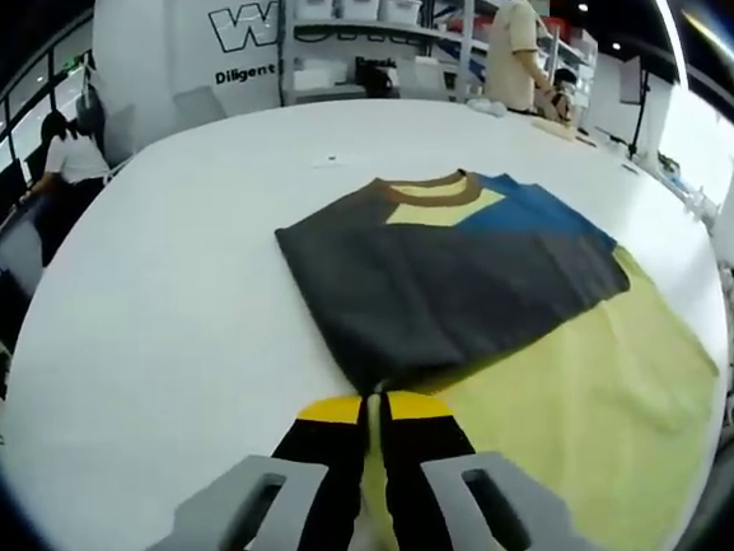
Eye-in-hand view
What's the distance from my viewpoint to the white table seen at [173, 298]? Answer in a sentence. The white table seen at [173, 298] lies at roughly 16.2 cm from the camera.
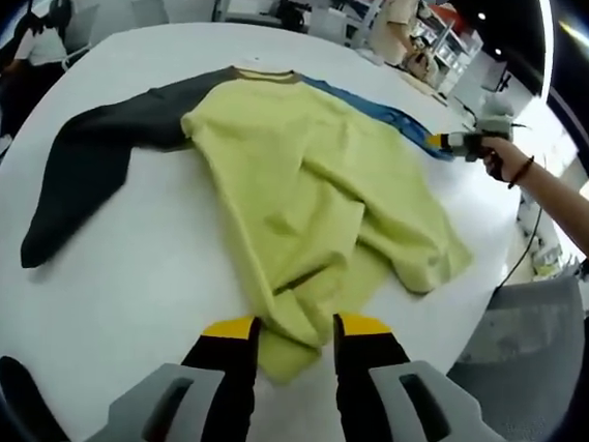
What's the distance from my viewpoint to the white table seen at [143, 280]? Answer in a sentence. The white table seen at [143, 280] lies at roughly 11.3 cm from the camera.
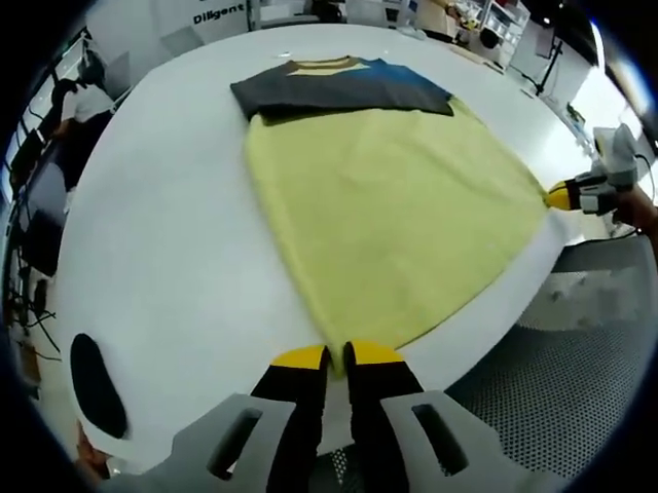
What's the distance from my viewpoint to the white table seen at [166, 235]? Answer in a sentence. The white table seen at [166, 235] lies at roughly 14.5 cm from the camera.
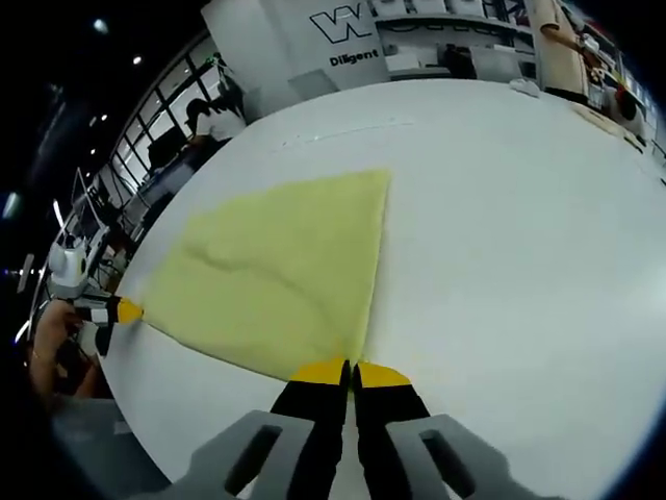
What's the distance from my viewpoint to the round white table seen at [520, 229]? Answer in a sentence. The round white table seen at [520, 229] lies at roughly 14.0 cm from the camera.
